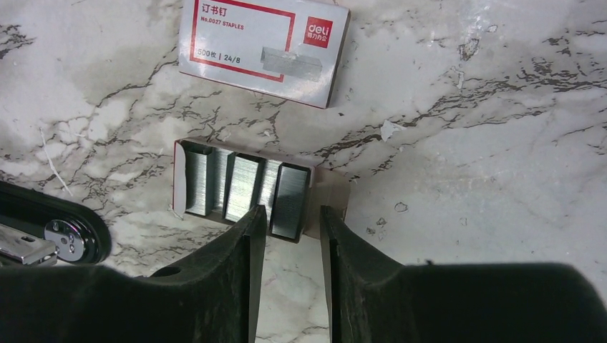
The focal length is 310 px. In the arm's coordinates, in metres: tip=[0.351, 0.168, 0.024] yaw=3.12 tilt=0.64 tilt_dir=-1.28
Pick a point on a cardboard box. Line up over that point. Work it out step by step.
Cardboard box: at (260, 46)
Going straight down, the gripper lands at: (294, 212)
Offset right in the picture: about -0.012 m
Offset up in the picture: about 0.075 m
Picture right, in the arm's axes = (cos(yaw), sin(yaw)) = (cos(3.12), sin(3.12)) = (-1.000, 0.022)
Picture up, in the arm's axes = (-sin(yaw), cos(yaw)) = (-0.022, -1.000)
Move = offset right * picture right + offset up * picture up = -0.012 * (-1.000, 0.022) + 0.075 * (-0.022, -1.000) = (0.010, -0.075) m
Goal = tip + move = (0.351, 0.168) + (0.010, -0.075) = (0.361, 0.093) m
Distance to move = sqrt(0.010^2 + (-0.075)^2) = 0.076 m
Lined up already (within 0.02 m)? 0.076 >= 0.02, so no
